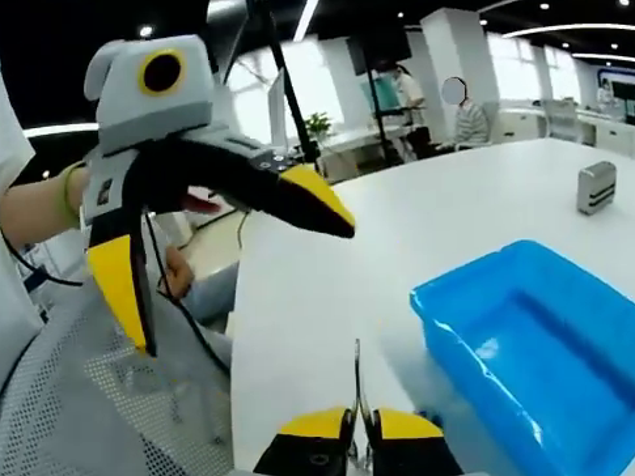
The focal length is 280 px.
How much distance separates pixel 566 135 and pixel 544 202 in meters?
2.608

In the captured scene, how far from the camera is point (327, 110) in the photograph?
4039mm

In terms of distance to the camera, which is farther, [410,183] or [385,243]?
[410,183]

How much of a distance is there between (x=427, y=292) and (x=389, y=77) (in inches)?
72.17

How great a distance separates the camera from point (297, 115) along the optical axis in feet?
2.745

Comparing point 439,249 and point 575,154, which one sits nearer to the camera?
point 439,249

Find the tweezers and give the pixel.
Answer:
(360, 392)

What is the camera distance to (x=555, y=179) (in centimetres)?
39.2

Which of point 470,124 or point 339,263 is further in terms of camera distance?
point 470,124

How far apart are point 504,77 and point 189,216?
6.044 m

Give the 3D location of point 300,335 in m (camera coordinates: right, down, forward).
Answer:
(-0.017, 0.090, 0.247)

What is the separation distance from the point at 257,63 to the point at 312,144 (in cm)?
383.0

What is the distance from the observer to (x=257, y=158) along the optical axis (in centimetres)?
14.1

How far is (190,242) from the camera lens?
12.867 feet

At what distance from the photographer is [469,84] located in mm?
2976

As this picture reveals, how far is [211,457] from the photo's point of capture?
0.148m

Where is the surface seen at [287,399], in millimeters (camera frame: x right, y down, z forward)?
(-26, 120, 183)

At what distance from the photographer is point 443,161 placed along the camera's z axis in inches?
26.96
